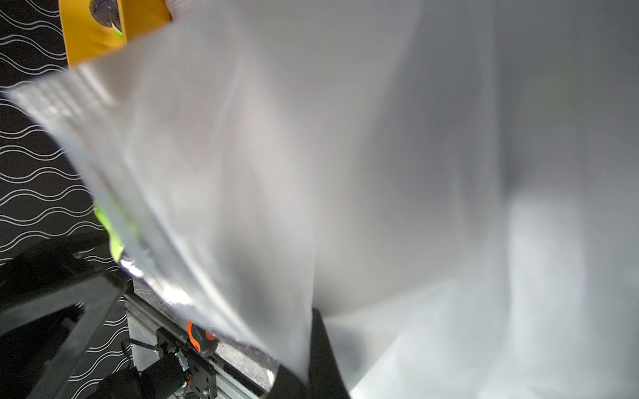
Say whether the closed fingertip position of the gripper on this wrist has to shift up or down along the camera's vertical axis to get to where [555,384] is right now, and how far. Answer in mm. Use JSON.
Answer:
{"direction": "down", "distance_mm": 49}

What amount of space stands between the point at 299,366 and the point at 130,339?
66.2cm

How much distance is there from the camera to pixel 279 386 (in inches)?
2.34

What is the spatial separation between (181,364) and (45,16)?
2.408 feet

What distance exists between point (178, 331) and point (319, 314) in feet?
1.663

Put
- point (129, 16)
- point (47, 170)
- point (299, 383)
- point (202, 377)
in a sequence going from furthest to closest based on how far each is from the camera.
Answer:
point (47, 170), point (202, 377), point (129, 16), point (299, 383)

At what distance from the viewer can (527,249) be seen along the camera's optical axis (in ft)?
0.428

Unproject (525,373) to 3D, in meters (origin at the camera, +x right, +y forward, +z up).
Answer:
(0.129, 0.133, -0.099)

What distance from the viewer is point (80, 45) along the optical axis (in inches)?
16.28

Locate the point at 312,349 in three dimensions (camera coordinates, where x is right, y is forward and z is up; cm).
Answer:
(0.1, 7.1, -4.6)

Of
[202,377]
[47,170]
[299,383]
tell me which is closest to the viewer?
[299,383]

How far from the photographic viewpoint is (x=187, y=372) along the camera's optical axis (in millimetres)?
420

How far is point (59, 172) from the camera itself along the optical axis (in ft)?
1.626

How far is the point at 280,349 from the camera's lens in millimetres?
136

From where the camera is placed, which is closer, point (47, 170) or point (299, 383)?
point (299, 383)

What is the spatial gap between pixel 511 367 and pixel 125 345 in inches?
32.90

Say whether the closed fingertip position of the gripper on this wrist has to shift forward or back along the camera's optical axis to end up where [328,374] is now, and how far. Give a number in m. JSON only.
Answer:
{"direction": "back", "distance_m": 0.033}

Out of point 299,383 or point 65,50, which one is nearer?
point 299,383

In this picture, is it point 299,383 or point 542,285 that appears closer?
point 299,383

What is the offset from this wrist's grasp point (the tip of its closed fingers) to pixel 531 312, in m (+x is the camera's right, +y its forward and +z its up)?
(0.128, 0.034, -0.013)

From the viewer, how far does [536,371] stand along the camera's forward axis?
0.130 m

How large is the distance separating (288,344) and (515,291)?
0.140 metres

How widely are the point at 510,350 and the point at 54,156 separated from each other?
786mm

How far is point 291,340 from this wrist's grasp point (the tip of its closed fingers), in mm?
62

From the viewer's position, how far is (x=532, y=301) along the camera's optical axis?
12.9 cm

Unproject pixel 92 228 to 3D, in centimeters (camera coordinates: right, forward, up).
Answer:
(-52.9, 54.4, -7.5)

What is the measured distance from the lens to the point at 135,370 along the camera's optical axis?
394 millimetres
